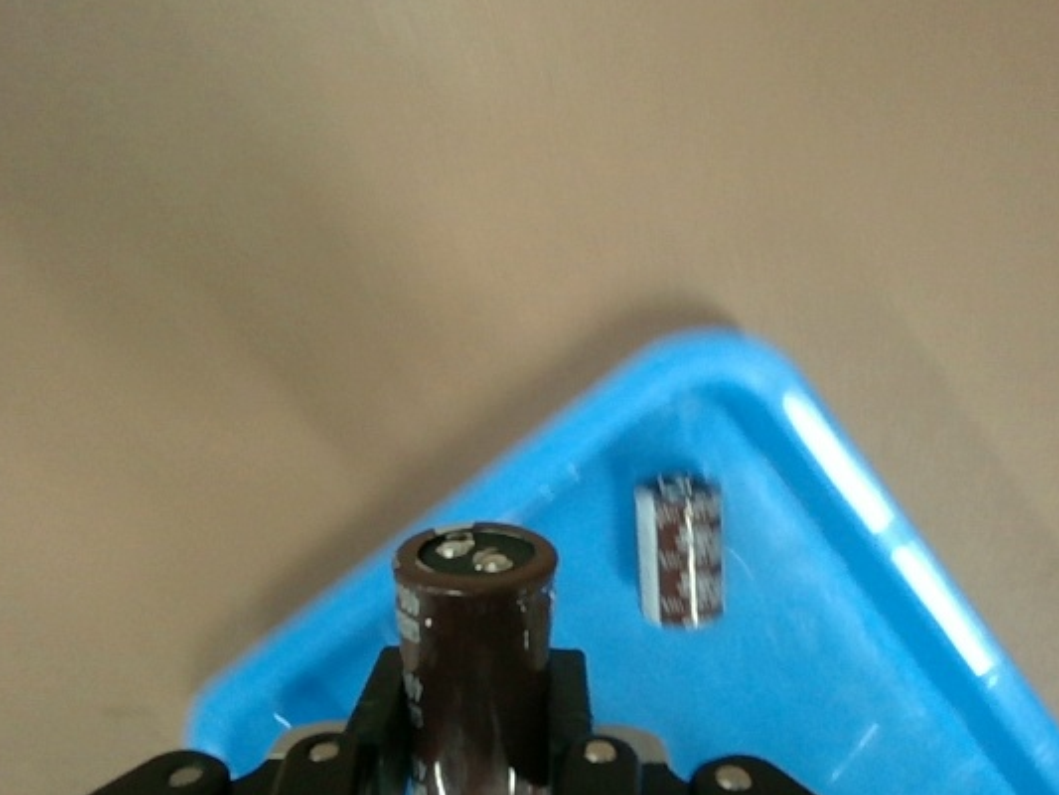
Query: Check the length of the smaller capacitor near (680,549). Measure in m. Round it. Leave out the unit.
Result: 0.05
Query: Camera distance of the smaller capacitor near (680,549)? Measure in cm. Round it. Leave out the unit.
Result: 25
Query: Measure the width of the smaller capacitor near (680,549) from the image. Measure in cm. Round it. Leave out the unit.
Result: 3
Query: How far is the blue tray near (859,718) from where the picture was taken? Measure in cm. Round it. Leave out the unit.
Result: 29
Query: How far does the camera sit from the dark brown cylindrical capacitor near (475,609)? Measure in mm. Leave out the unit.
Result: 125
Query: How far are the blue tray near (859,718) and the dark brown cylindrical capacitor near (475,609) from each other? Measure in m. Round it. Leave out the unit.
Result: 0.23
